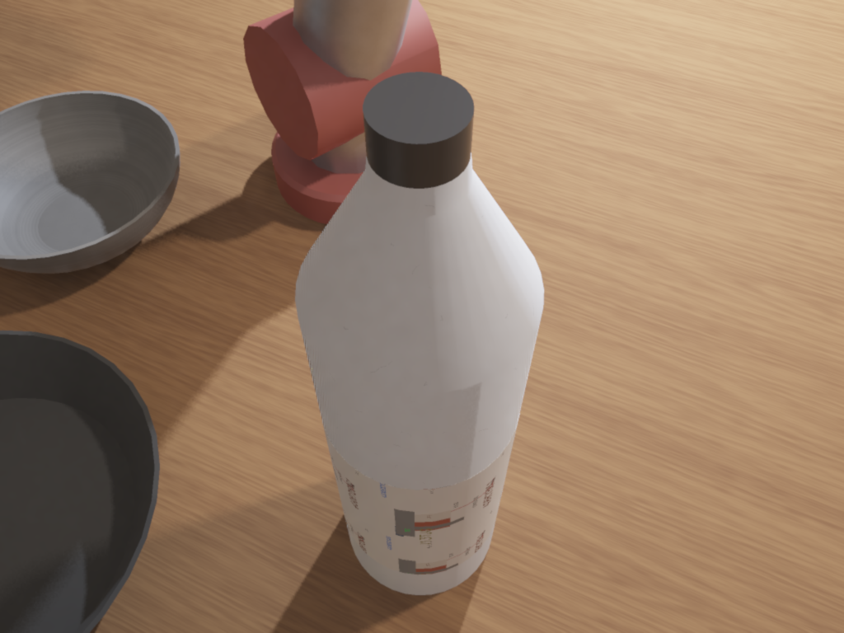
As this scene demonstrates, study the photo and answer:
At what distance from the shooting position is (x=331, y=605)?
0.422 m

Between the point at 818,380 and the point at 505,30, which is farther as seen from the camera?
the point at 505,30

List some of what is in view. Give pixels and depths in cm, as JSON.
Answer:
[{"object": "bowl", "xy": [82, 179], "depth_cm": 61.6}]

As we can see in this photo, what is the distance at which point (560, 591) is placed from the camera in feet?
1.399

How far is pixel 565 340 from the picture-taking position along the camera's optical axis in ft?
1.732

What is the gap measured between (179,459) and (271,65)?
272mm

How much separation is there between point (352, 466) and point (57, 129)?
462mm

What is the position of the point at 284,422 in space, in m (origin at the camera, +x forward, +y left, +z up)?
(0.490, 0.091, -0.070)

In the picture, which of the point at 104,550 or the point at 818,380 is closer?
the point at 104,550

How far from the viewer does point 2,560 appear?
433 mm

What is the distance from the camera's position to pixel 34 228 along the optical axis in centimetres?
58.5

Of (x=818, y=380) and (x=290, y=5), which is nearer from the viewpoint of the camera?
(x=818, y=380)

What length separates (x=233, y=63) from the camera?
71.7 centimetres

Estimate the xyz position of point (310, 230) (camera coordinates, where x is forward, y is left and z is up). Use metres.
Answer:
(0.590, 0.089, 0.069)

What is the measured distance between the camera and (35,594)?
422 mm

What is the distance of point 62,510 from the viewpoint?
1.479 ft

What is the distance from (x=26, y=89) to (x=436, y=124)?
0.646m

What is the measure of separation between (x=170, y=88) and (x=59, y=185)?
5.84 inches
